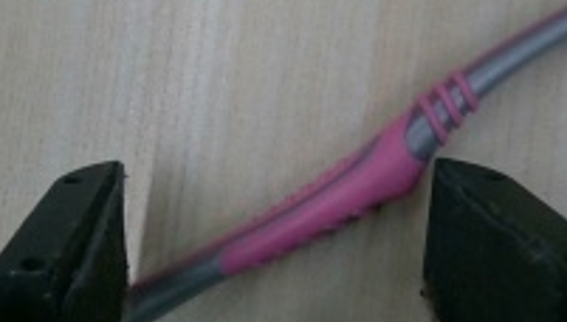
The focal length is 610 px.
Judge whether the surface at (373,15) lies more than 20 cm away from the camera.
nope

Camera distance of the surface at (382,269)?
11.3 cm

How far does the camera sit from the surface at (218,83)?
11.6 cm

How far off is the surface at (258,314) from whoever took this picture?
11.4 cm

What's the depth to the surface at (545,15)?
11.3 cm

Estimate the distance from the camera to the surface at (280,258).
11.4 cm

I want to know how far the surface at (196,292) is from the camera.
11.2 cm

